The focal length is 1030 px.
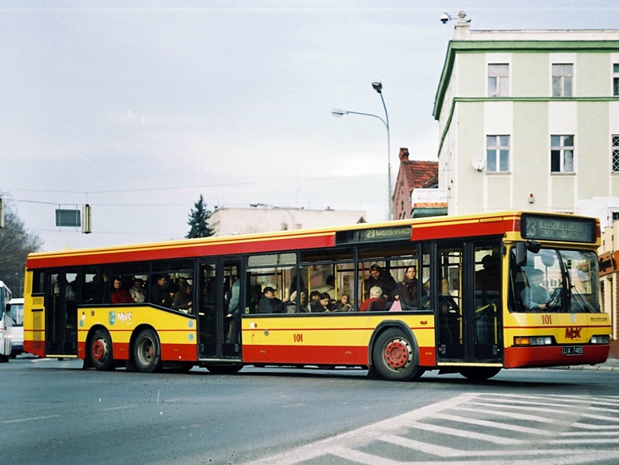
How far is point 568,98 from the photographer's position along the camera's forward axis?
42437 millimetres

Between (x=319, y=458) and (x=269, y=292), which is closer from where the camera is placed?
(x=319, y=458)

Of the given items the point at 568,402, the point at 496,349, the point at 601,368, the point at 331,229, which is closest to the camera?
the point at 568,402

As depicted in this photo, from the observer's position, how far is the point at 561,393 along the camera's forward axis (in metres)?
14.6

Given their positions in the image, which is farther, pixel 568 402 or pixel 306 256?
pixel 306 256

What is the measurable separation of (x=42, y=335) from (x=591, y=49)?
89.1 feet

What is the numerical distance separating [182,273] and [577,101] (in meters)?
25.3

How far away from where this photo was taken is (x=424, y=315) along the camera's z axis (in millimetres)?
17467

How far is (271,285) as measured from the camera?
20.3 meters

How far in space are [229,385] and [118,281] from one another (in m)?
6.84

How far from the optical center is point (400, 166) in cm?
7464

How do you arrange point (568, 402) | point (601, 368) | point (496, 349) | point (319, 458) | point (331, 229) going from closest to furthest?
point (319, 458)
point (568, 402)
point (496, 349)
point (331, 229)
point (601, 368)

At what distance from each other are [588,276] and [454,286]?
7.34 feet

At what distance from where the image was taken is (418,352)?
17.4 metres

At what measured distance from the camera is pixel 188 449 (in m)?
8.86

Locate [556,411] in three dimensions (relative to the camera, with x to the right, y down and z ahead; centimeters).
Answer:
(277, 201, 1152)

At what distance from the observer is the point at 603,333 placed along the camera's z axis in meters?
16.9

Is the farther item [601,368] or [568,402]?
[601,368]

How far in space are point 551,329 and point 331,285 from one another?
4.49 metres

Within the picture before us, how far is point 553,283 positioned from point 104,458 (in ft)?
32.9

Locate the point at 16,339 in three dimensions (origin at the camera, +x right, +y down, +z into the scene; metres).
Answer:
(-11.67, 4.26, 41.31)

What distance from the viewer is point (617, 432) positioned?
9621mm

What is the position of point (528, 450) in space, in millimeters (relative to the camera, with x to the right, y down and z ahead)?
(1780, 1777, 8375)
